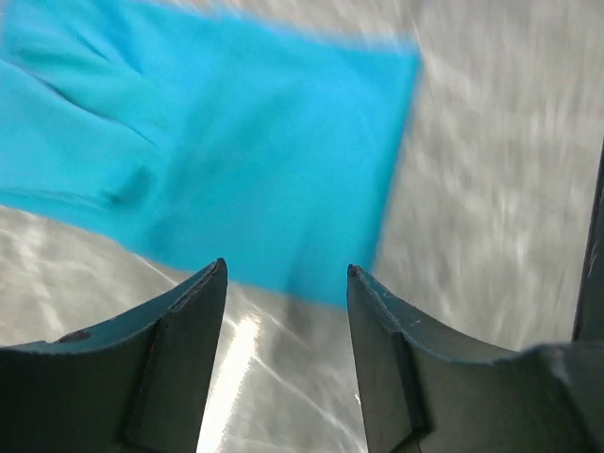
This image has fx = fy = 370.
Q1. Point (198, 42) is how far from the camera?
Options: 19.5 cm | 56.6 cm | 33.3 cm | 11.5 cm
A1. 33.3 cm

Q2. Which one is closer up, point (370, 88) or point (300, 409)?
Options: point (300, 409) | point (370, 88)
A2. point (300, 409)

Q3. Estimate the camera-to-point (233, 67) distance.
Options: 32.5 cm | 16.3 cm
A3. 32.5 cm

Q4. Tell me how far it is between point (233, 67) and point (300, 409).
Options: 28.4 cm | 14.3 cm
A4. 28.4 cm

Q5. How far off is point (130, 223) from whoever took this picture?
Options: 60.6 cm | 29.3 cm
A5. 29.3 cm

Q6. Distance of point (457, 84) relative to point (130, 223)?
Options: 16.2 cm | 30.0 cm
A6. 30.0 cm

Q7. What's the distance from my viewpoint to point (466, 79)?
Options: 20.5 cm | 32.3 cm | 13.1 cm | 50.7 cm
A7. 32.3 cm

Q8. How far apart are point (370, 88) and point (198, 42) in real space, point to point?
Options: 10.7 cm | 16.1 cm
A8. 16.1 cm

